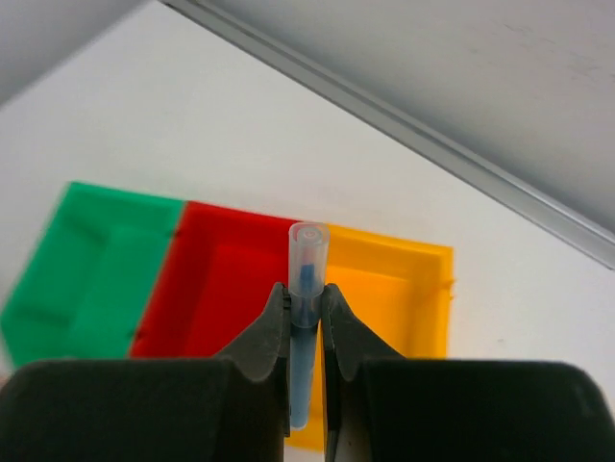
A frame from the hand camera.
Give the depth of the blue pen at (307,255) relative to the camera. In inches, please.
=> 4.5 in
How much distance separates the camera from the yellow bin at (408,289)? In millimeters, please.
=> 372 mm
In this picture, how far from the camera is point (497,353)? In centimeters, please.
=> 35.4 cm
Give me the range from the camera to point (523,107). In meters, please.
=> 0.402 m
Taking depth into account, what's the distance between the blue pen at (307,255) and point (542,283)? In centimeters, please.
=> 35.7 cm
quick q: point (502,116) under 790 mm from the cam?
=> Yes
